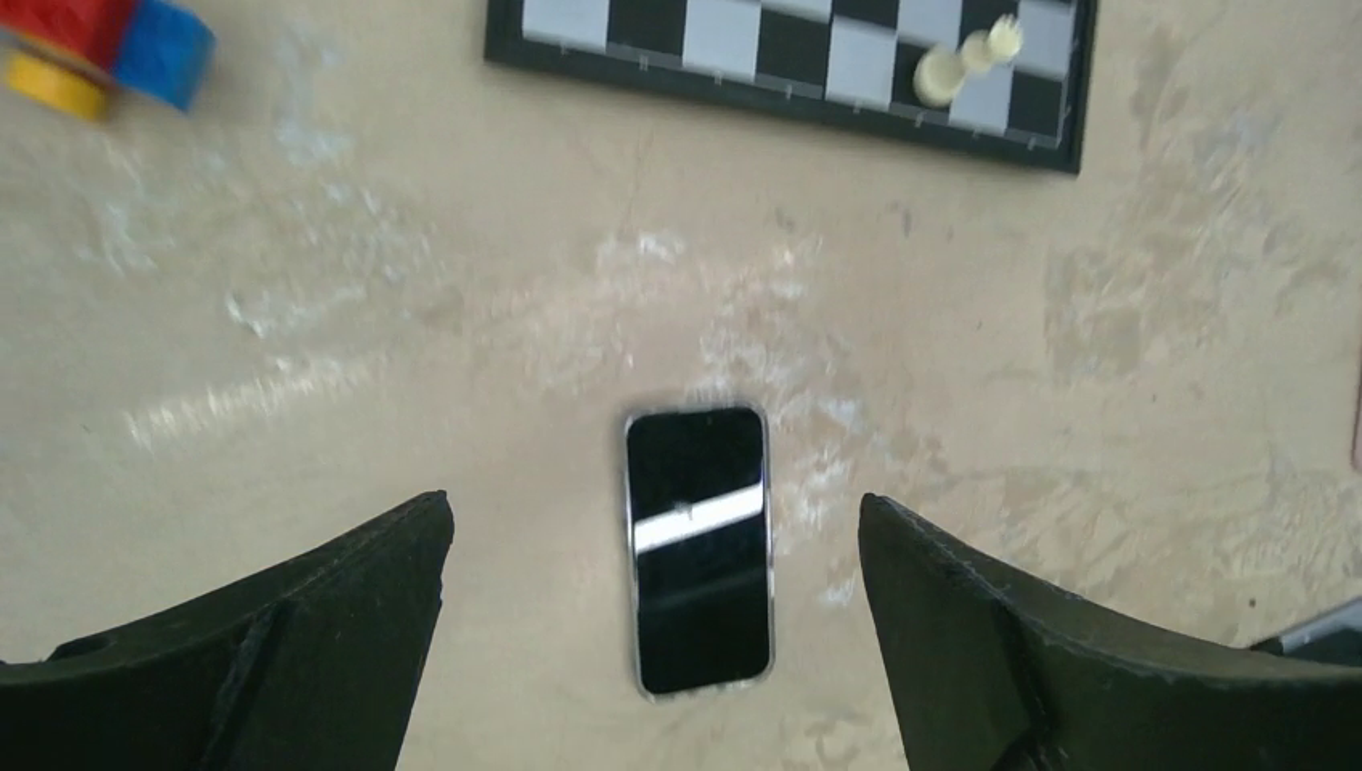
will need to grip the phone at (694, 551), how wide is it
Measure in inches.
The phone at (694, 551): about 2.8 in.
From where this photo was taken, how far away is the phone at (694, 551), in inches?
13.6 in.
